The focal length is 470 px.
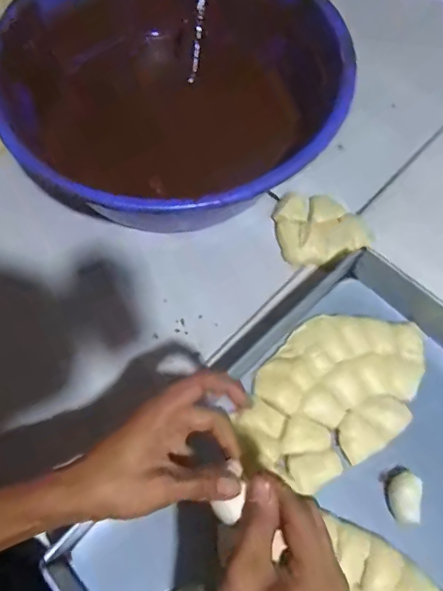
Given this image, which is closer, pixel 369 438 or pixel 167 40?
pixel 369 438

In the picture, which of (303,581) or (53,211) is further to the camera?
(53,211)

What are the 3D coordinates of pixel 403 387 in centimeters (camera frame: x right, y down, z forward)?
(19.7, 9.9, 54.0)

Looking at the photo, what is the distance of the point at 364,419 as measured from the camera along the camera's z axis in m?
0.520

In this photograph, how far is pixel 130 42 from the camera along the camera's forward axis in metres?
0.706

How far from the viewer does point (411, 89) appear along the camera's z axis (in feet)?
2.292

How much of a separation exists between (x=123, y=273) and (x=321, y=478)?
1.179 ft

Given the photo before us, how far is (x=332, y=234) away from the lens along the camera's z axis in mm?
619

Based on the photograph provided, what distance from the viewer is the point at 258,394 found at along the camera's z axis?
1.734 feet

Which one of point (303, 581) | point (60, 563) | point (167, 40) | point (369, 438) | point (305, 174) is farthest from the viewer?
point (167, 40)

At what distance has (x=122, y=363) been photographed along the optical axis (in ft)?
1.820

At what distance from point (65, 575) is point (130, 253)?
38.3 centimetres

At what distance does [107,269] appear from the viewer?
2.155 feet

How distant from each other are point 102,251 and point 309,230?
283 millimetres

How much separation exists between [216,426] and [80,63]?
62.0 cm

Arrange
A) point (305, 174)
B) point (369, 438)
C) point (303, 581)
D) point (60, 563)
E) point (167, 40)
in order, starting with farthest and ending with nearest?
point (167, 40), point (305, 174), point (369, 438), point (60, 563), point (303, 581)

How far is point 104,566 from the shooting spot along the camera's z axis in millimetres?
469

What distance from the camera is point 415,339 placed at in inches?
22.09

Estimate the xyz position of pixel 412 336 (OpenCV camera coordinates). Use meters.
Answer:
(0.215, 0.046, 0.561)

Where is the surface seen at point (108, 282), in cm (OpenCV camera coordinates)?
(-16.2, -1.9, 66.0)

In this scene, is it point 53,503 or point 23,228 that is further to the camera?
point 23,228

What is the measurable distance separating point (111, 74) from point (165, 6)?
12.9cm

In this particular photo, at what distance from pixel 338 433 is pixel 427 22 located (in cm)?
61.9
